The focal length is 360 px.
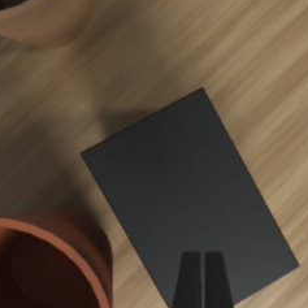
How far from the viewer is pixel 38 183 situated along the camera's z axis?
226mm

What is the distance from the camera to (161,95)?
222 mm

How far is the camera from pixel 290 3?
21.8 centimetres

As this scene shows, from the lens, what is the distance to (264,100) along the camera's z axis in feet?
0.720

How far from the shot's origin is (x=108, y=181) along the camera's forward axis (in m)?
0.148

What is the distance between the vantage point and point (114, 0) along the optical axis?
0.222 metres

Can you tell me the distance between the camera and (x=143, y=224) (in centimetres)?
14.7
